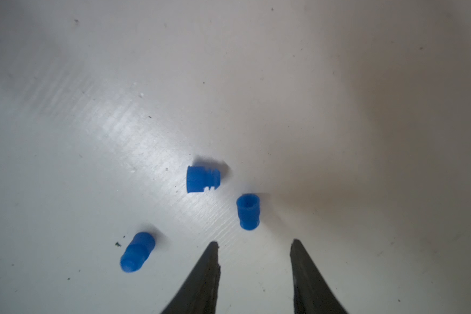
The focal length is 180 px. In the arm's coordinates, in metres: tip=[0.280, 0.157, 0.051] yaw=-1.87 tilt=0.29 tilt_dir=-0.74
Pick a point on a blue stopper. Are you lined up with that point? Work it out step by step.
Blue stopper: pixel (140, 247)
Spot straight below the gripper: (247, 222)
Offset right in the image ≈ -0.072 m
Offset up in the image ≈ -0.016 m
Image right, in the arm's axes = (cos(yaw), sin(yaw)) = (cos(-1.87), sin(-1.87)) = (-0.295, -0.956)
Image up, in the arm's axes = (-sin(yaw), cos(yaw)) = (0.956, -0.295)
Move = offset right × image right + offset up × image up = -0.072 × (-0.295, -0.956) + (-0.016) × (0.956, -0.295) = (0.006, 0.074) m
Target = tip + move = (0.280, 0.157) + (0.006, 0.074) = (0.286, 0.231) m
Length of the move = √(0.006² + 0.074²) = 0.074 m
Lined up (within 0.02 m)? 0.074 ≥ 0.02, so no
